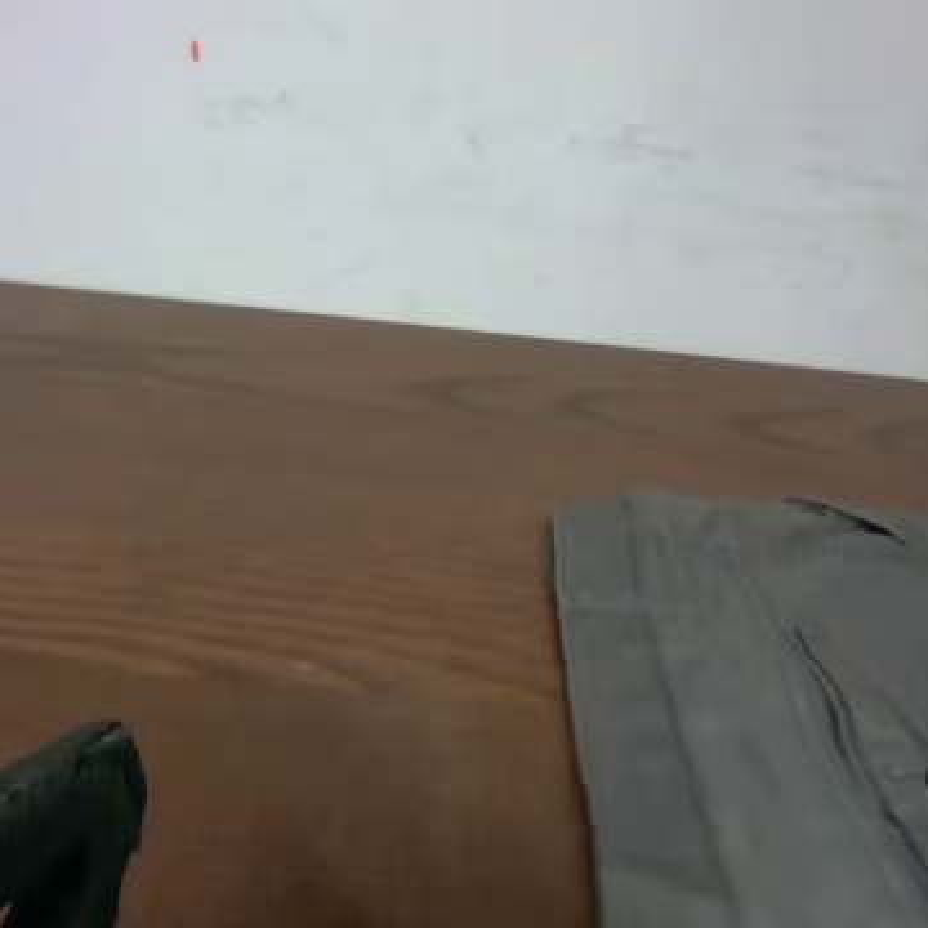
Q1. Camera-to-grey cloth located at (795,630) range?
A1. 36.9 centimeters.

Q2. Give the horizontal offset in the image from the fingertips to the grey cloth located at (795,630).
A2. Right by 11.3 centimeters.

